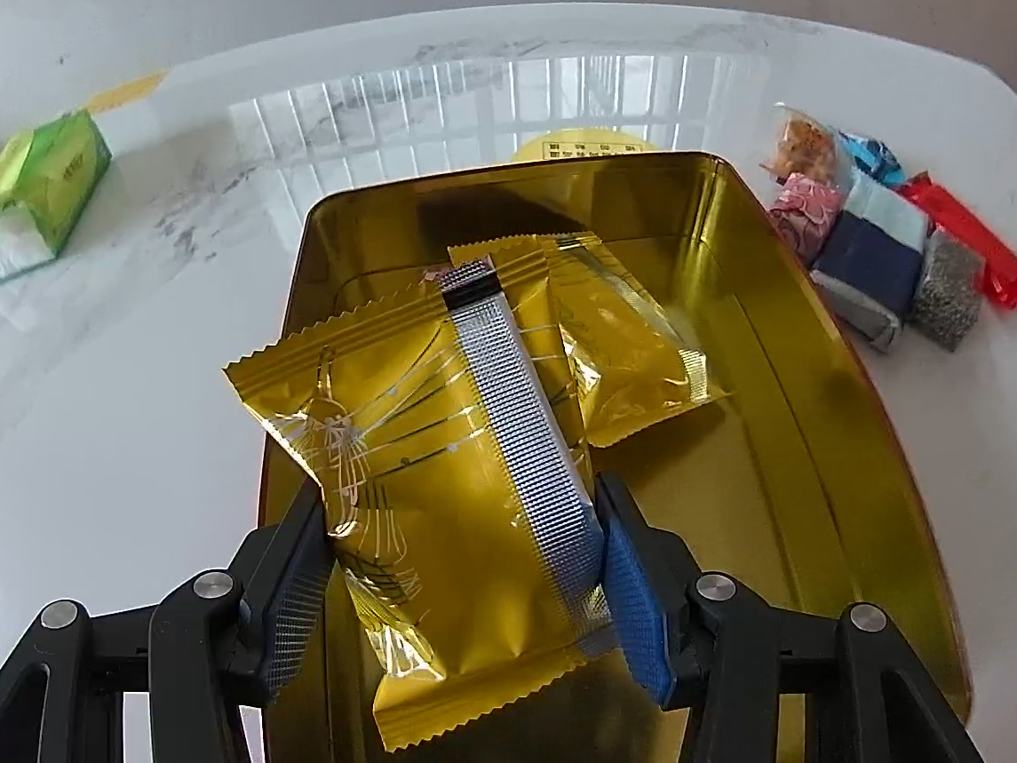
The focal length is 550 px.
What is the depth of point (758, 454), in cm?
17.5
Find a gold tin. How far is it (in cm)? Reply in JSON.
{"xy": [788, 482], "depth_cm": 16.4}
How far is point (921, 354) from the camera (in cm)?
18.6
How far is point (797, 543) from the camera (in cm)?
15.1
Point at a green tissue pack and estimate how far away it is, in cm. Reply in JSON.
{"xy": [23, 206], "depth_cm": 27.3}
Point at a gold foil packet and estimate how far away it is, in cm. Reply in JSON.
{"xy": [413, 402], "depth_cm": 10.8}
